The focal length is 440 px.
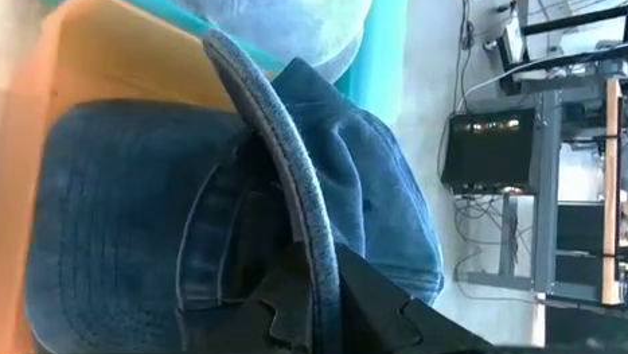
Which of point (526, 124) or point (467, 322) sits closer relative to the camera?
point (526, 124)

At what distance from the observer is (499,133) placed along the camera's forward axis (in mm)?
2600

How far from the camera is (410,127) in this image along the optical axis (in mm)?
2435

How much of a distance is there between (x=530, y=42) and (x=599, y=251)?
2063 millimetres

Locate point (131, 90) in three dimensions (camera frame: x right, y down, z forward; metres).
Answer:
(-0.095, -0.045, 0.220)

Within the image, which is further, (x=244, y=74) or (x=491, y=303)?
(x=491, y=303)

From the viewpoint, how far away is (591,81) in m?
2.731

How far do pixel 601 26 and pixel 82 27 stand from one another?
414.4 centimetres

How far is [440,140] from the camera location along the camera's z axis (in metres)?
2.736

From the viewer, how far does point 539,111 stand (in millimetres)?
2578

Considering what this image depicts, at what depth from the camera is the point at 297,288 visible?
3.07 inches

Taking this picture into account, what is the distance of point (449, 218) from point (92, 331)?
2808mm

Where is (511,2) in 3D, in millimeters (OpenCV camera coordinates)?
(1656, -1473, 3816)

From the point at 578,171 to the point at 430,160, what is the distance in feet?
2.787

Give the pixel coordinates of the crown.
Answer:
(361, 185)

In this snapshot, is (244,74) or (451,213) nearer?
(244,74)

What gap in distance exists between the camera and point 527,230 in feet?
9.009

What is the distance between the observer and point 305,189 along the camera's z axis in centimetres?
8.7
